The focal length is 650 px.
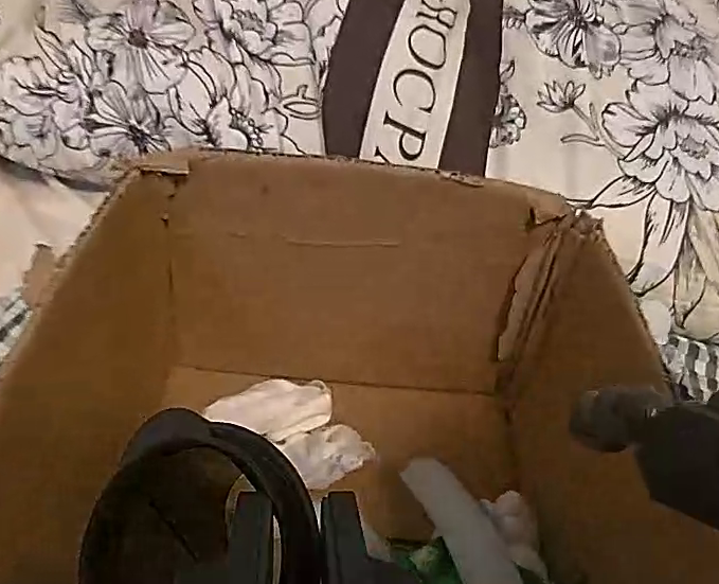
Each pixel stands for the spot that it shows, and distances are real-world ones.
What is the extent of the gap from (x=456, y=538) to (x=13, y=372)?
0.171m

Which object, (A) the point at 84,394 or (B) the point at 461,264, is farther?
(B) the point at 461,264

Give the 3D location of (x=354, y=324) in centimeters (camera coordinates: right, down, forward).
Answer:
(-0.3, 1.8, 35.0)

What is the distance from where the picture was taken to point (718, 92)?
1.464 feet

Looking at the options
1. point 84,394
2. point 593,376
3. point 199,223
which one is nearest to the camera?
point 84,394

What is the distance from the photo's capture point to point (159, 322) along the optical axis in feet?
1.065

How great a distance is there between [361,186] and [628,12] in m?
0.336

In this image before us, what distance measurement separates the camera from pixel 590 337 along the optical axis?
0.280 m

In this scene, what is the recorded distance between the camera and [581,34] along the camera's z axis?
18.21 inches

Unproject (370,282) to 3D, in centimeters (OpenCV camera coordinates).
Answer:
(0.5, -0.5, 33.2)

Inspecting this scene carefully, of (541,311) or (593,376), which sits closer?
(593,376)

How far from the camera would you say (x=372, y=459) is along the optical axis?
0.341 meters

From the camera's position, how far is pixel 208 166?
0.292 m

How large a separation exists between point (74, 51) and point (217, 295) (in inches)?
10.73

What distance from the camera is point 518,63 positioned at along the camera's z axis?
0.455 metres

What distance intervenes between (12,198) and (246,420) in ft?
1.141

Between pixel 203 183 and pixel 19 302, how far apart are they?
169mm

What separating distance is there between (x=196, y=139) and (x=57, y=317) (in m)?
0.280

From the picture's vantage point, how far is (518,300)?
1.094 ft

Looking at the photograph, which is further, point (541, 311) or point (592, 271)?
point (541, 311)

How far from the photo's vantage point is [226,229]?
1.027 feet

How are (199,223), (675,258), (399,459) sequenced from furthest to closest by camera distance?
1. (675,258)
2. (399,459)
3. (199,223)

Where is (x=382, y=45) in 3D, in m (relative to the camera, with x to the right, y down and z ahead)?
(0.019, -0.172, 0.434)
